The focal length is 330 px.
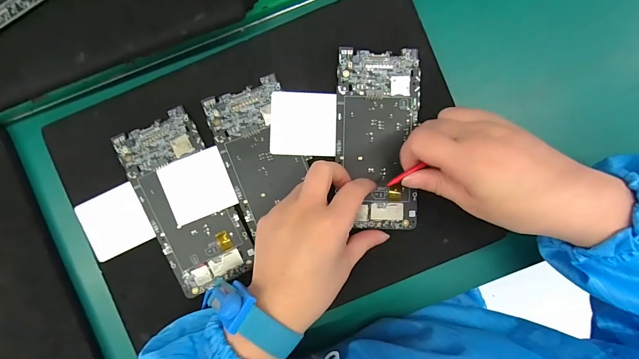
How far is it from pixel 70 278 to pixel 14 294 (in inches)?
1.85

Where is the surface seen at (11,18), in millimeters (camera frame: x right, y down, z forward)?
(-220, -115, 235)

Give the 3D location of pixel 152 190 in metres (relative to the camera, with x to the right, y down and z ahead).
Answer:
(-0.146, 0.009, 0.288)

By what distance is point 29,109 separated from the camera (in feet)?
0.959

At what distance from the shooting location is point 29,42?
238 millimetres

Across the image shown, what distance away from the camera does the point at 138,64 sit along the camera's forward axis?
0.291 metres

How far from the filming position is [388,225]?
0.949ft

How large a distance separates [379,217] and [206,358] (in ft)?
0.553

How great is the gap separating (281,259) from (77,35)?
222 mm

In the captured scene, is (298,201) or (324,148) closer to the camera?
(298,201)

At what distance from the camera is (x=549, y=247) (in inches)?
9.88

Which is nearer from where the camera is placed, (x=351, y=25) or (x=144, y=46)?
(x=144, y=46)

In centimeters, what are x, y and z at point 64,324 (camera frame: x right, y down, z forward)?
(-22.9, 13.0, 29.4)

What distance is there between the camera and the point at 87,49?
0.793 feet

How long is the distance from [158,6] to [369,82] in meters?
0.175

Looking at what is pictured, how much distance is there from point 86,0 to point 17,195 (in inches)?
7.27

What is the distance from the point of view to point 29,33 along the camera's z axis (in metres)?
0.238

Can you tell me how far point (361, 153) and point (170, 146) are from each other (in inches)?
6.64

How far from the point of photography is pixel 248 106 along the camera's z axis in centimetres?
28.7

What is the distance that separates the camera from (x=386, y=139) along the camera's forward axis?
0.288 meters

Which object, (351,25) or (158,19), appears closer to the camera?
(158,19)
